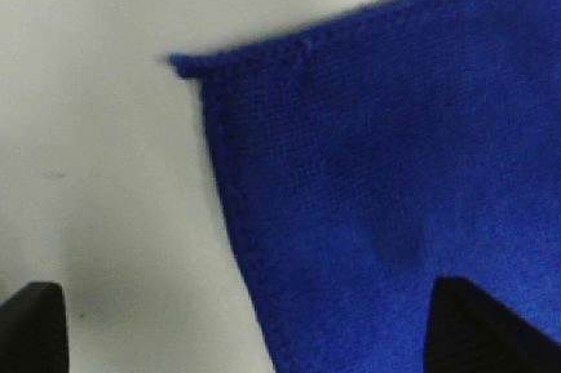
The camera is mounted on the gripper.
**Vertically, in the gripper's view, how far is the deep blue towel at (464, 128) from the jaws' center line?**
Moving 0.030 meters up aligns it.

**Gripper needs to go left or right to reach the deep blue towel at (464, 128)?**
Right, I think.

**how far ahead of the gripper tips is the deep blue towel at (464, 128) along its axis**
About 0.027 meters along the axis.

